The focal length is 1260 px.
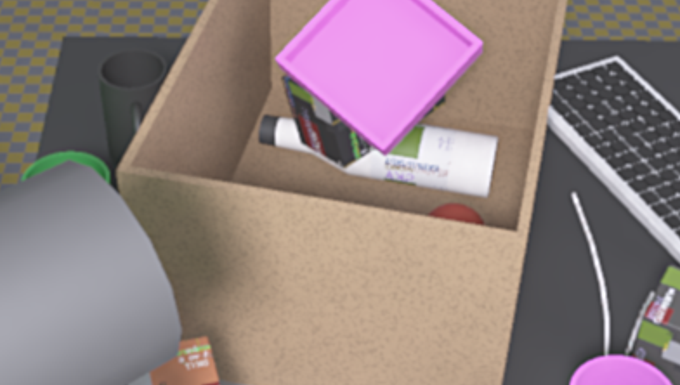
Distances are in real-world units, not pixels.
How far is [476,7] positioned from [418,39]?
13.4cm

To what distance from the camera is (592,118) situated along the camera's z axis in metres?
1.306

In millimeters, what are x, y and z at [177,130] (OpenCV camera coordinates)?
(-132, -50, 1031)

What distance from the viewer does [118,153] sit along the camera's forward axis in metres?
1.249

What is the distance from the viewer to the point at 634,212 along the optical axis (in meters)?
1.219

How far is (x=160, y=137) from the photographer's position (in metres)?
0.988

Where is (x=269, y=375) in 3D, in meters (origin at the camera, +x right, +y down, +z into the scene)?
(-0.058, 0.151, 1.041)

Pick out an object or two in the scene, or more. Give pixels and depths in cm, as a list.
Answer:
- mug [129,101]: 119.8 cm
- keyboard [644,153]: 126.5 cm

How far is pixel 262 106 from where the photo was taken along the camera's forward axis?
1.322 meters

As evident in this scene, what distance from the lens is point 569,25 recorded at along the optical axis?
8.575 feet

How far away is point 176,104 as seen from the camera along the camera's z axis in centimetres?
101.4

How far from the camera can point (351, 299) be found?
95.7cm
